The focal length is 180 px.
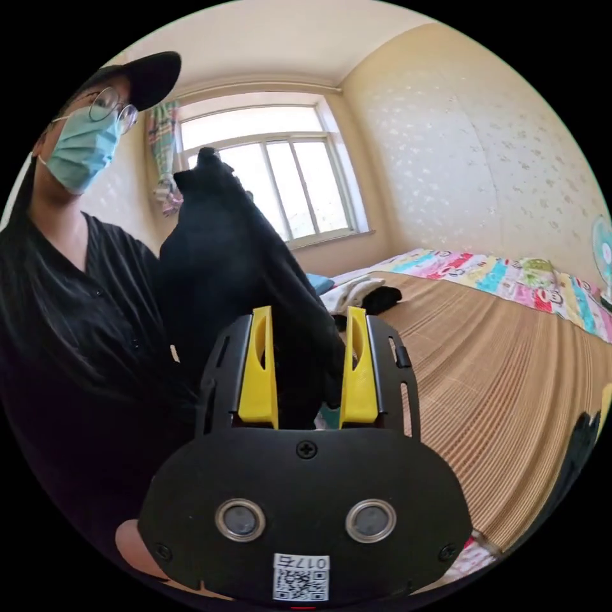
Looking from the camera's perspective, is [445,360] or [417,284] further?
[417,284]

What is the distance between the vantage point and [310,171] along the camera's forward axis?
6.015 ft

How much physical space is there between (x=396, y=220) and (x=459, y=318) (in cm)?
186.8

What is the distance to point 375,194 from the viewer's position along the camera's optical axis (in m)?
1.940

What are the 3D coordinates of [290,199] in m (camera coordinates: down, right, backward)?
(-1.325, -0.178, -1.860)

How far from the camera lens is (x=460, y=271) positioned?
99.1 cm

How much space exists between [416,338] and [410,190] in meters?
1.962

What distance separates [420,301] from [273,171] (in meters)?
2.053

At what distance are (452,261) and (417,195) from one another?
3.035 feet

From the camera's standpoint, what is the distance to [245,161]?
5.129ft

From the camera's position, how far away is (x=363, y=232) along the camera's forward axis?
6.689 ft

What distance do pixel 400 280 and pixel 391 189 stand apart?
5.037ft

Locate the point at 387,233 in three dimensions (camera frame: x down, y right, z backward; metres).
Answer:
(-1.043, 1.108, -2.111)

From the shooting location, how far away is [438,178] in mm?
1185

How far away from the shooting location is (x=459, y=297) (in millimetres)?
719

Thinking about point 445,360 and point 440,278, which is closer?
point 445,360

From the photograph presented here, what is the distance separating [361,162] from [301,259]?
1.584 meters

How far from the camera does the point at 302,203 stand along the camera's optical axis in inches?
75.56

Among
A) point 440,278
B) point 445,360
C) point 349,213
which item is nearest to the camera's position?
point 445,360

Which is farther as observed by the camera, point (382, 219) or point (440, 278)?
point (382, 219)

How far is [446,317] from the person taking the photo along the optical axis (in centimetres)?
62.9

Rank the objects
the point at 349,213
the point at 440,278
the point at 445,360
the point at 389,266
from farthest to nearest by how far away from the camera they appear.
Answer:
the point at 349,213 → the point at 389,266 → the point at 440,278 → the point at 445,360

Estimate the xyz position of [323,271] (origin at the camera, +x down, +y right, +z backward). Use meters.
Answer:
(-0.449, 0.206, -1.984)
